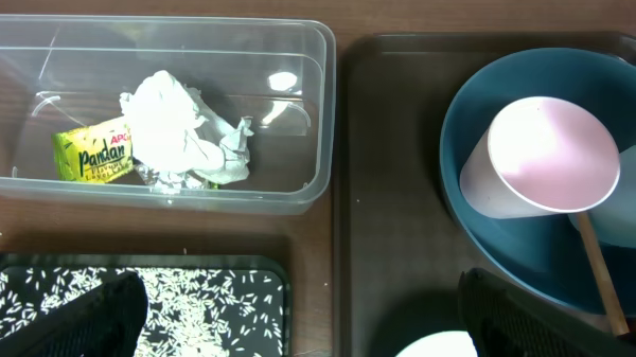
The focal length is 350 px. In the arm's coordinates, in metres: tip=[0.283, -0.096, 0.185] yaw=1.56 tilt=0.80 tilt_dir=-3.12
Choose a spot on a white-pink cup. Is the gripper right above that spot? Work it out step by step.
White-pink cup: pixel (541, 171)
Going straight down, the gripper lands at: (304, 288)
Offset right in the image ≈ 0.160 m
Offset up in the image ≈ 0.077 m
Image right, in the arm's axes = (cos(yaw), sin(yaw)) = (cos(1.56), sin(1.56)) = (0.011, 1.000)
Image up, in the arm's axes = (-sin(yaw), cos(yaw)) = (-1.000, 0.011)
Move = offset right · image right + offset up · image up = 0.160 · (0.011, 1.000) + 0.077 · (-1.000, 0.011) = (-0.075, 0.161) m
Target = tip + move = (0.283, -0.096) + (-0.075, 0.161) = (0.208, 0.065) m
Distance to move = √((-0.075)² + 0.161²) = 0.178 m
Lined up (within 0.02 m)? 0.178 ≥ 0.02, so no
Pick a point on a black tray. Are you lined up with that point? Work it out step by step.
Black tray: pixel (404, 250)
Going straight down, the gripper lands at: (304, 288)
Offset right in the image ≈ 0.081 m
Offset up in the image ≈ 0.031 m
Image right, in the arm's axes = (cos(yaw), sin(yaw)) = (cos(1.56), sin(1.56)) = (0.011, 1.000)
Image up, in the arm's axes = (-sin(yaw), cos(yaw)) = (-1.000, 0.011)
Move = offset right · image right + offset up · image up = 0.081 · (0.011, 1.000) + 0.031 · (-1.000, 0.011) = (-0.030, 0.081) m
Target = tip + move = (0.283, -0.096) + (-0.030, 0.081) = (0.253, -0.015) m
Distance to move = √((-0.030)² + 0.081²) = 0.086 m
Lined up (within 0.02 m)? 0.086 ≥ 0.02, so no
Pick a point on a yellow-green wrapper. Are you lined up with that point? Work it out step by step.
Yellow-green wrapper: pixel (92, 148)
Going straight down, the gripper lands at: (304, 288)
Offset right in the image ≈ -0.191 m
Offset up in the image ≈ 0.116 m
Image right, in the arm's axes = (cos(yaw), sin(yaw)) = (cos(1.56), sin(1.56)) = (0.011, 1.000)
Image up, in the arm's axes = (-sin(yaw), cos(yaw)) = (-1.000, 0.011)
Move = offset right · image right + offset up · image up = -0.191 · (0.011, 1.000) + 0.116 · (-1.000, 0.011) = (-0.118, -0.190) m
Target = tip + move = (0.283, -0.096) + (-0.118, -0.190) = (0.165, -0.286) m
Distance to move = √((-0.118)² + (-0.190)²) = 0.224 m
Lined up (within 0.02 m)? 0.224 ≥ 0.02, so no
